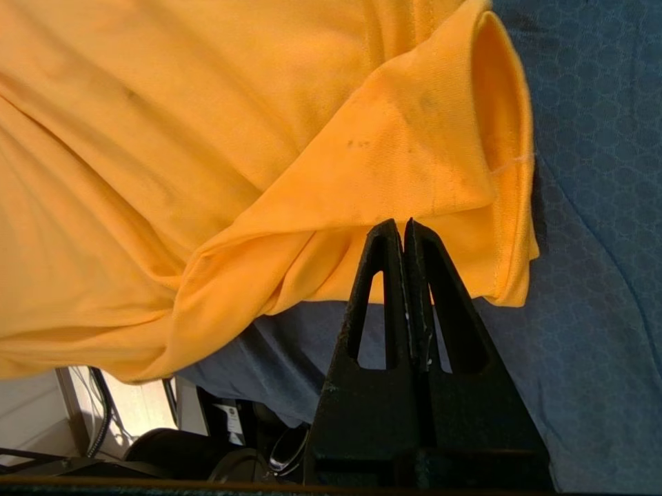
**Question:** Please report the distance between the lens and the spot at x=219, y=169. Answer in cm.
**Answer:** 21.8 centimeters

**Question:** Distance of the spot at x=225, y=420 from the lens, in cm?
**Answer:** 88.7 centimeters

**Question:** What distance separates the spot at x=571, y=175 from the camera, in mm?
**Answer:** 157 millimeters

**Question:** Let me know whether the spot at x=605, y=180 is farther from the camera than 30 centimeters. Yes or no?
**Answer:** No

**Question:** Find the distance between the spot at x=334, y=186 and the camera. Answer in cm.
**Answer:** 15.5 centimeters

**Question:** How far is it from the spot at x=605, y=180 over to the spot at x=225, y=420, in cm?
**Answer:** 87.4 centimeters

